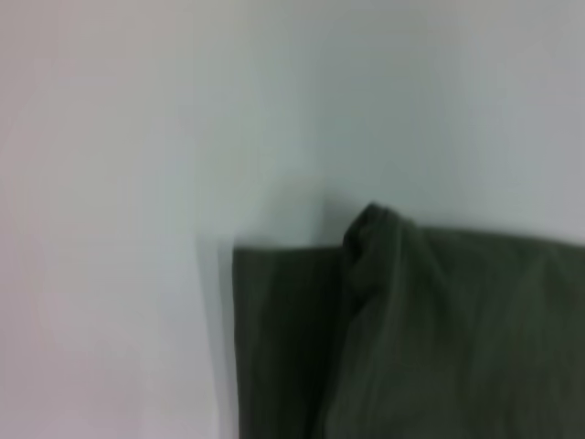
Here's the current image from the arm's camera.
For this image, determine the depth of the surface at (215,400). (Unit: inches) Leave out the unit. 9.1
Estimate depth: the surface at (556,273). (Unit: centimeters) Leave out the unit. 34.3
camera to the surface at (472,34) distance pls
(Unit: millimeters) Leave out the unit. 356
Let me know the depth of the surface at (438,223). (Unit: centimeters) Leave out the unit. 31.0
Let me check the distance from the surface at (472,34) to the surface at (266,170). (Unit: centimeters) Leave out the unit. 18.3
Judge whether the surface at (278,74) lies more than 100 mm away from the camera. Yes
